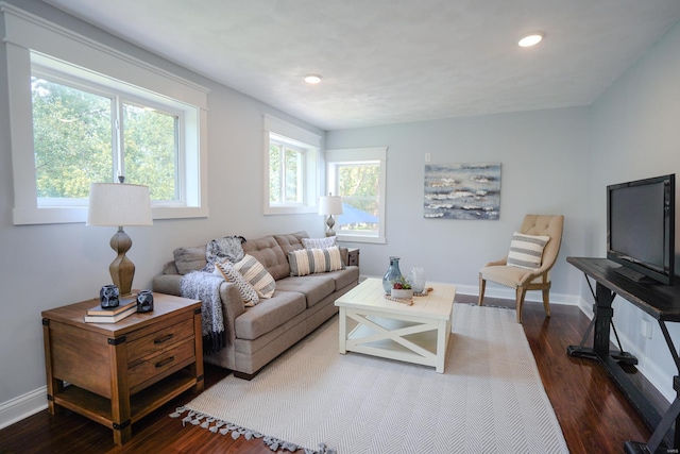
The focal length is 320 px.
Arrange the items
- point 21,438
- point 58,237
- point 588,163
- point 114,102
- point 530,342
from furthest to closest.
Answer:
point 588,163
point 530,342
point 114,102
point 58,237
point 21,438

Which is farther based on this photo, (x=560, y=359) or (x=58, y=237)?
(x=560, y=359)

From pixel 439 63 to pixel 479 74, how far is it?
0.51 metres

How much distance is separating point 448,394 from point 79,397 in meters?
2.24

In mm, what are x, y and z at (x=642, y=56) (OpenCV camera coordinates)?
(2404, -1352, 2561)

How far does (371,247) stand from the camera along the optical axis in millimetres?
5066

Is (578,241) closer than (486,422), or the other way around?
(486,422)

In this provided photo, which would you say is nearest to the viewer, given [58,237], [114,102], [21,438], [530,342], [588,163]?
[21,438]

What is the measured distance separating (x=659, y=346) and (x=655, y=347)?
61mm

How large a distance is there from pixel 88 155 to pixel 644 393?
161 inches

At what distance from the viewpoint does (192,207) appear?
2896 millimetres

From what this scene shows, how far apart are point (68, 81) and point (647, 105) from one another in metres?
4.22

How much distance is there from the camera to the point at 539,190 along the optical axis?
4.13 metres

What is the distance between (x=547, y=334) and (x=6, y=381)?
4076mm

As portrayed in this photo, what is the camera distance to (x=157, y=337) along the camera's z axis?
6.01 feet

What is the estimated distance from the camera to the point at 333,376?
2303mm

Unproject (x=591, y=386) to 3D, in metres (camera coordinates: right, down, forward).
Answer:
(1.73, 1.09, 2.21)

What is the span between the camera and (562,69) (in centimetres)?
282

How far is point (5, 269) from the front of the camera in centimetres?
179

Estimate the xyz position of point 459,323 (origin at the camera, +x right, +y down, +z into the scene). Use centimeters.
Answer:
(124, 100, 334)

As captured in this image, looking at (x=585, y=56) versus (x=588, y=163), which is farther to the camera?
(x=588, y=163)

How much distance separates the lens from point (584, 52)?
8.18 feet

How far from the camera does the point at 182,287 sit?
2354mm
